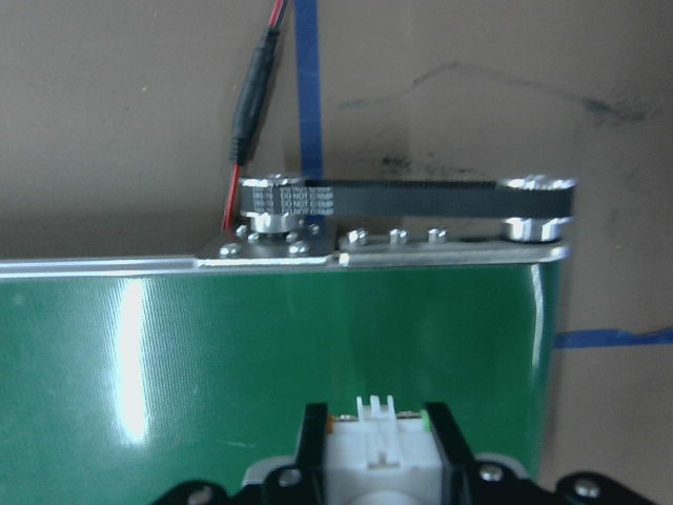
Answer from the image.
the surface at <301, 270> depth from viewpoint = 0.172 meters.
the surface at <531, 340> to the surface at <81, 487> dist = 0.188 meters.
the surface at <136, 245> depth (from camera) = 0.237 meters.
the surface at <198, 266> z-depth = 0.173 meters.
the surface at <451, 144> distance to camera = 0.228 meters.
